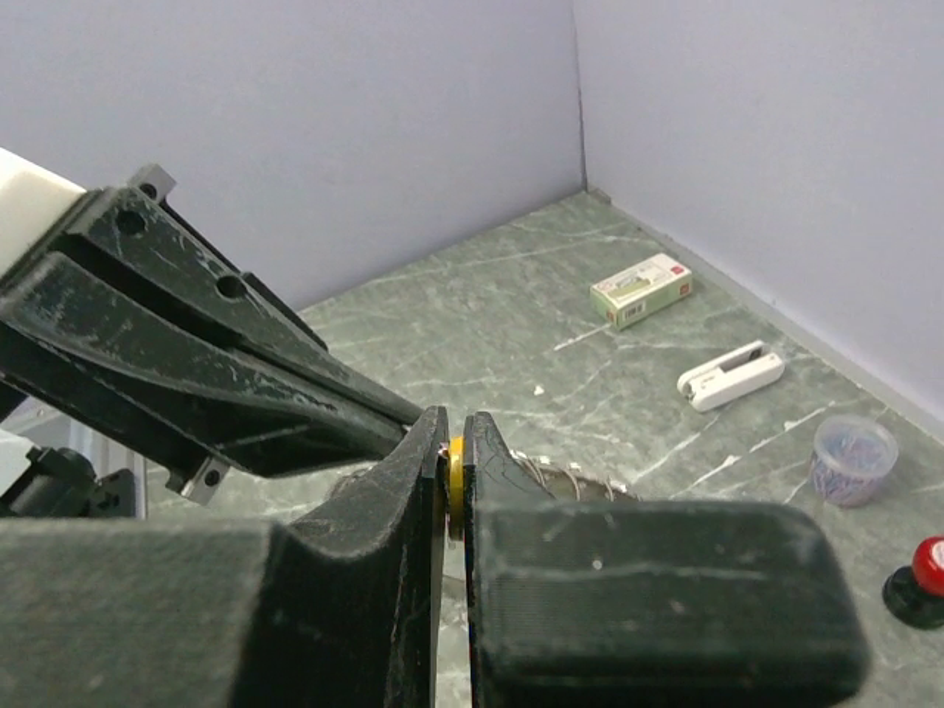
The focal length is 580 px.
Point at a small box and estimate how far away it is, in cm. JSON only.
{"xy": [657, 280], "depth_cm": 68.7}
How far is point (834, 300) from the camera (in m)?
0.61
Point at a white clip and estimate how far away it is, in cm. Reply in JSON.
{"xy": [752, 368], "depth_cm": 58.2}
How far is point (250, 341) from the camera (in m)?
0.18
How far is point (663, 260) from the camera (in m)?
0.71
